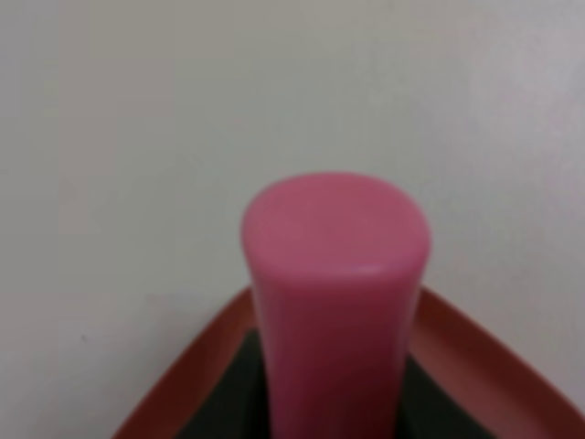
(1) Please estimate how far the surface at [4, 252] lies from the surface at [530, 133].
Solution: The 3D distance between the surface at [4, 252] and the surface at [530, 133] comes to 17.6 centimeters.
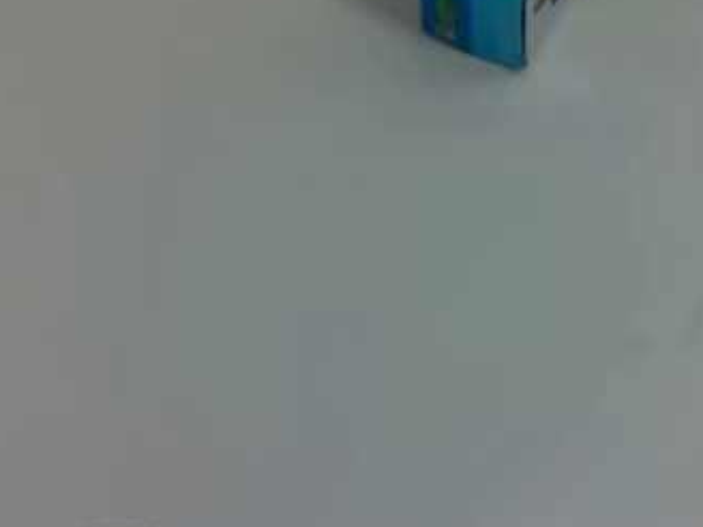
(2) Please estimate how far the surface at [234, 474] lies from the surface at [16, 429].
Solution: The 3D distance between the surface at [234, 474] and the surface at [16, 429] comes to 6.6 centimeters.
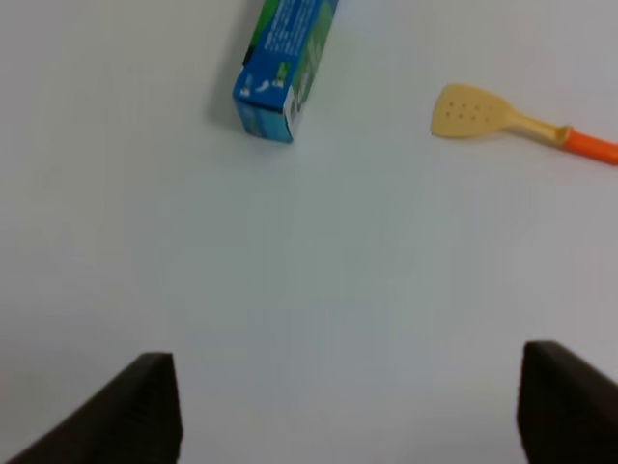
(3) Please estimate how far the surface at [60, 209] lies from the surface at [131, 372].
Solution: The 3D distance between the surface at [60, 209] and the surface at [131, 372] comes to 40.0 centimeters.
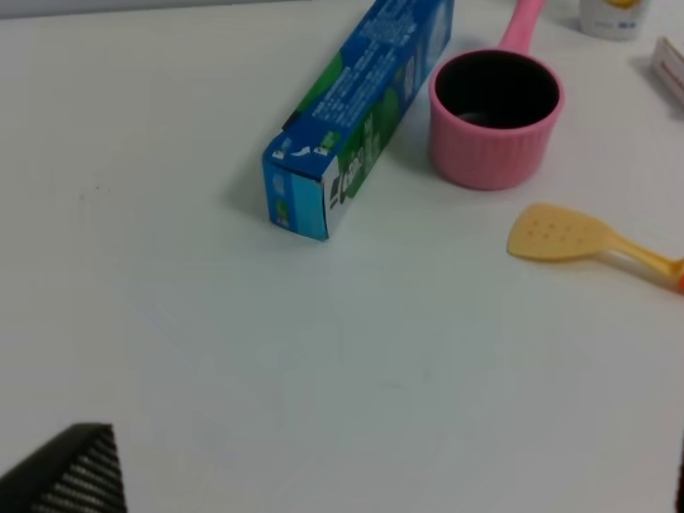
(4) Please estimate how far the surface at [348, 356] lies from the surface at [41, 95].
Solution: The 3D distance between the surface at [348, 356] and the surface at [41, 95] comes to 31.5 centimeters.
